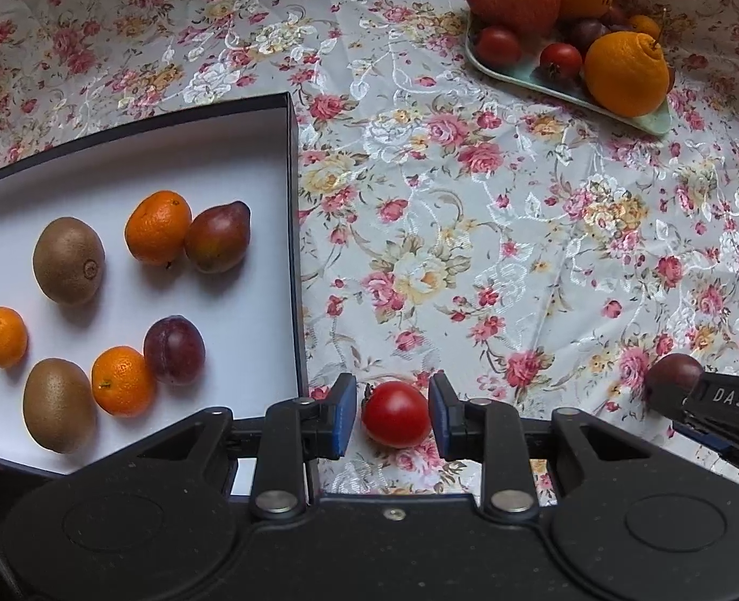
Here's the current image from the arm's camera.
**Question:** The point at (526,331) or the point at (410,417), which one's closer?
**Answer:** the point at (410,417)

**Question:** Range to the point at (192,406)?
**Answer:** around 20.9 centimetres

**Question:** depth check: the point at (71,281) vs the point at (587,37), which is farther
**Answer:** the point at (587,37)

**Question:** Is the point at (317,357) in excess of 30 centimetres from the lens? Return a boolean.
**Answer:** false

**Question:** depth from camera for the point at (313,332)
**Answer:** around 21.8 centimetres

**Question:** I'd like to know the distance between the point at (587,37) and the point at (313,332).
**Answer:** around 30.2 centimetres

